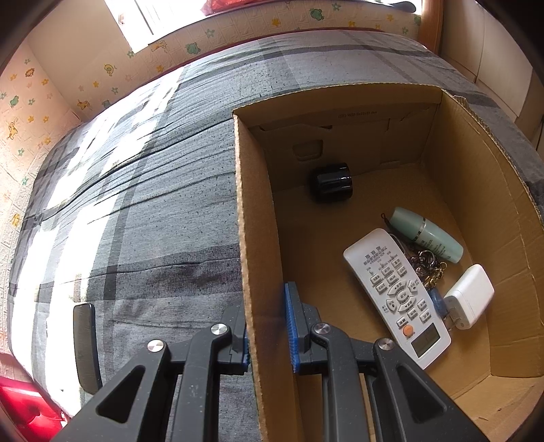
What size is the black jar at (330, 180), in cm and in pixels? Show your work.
Real size ≈ 3.8 cm
Edge pixels: (328, 165), (333, 202)
Size in the image = sqrt((333 - 328)^2 + (202 - 165)^2) = 37 px
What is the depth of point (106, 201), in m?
0.328
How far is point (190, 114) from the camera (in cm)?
38.4
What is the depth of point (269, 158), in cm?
19.7
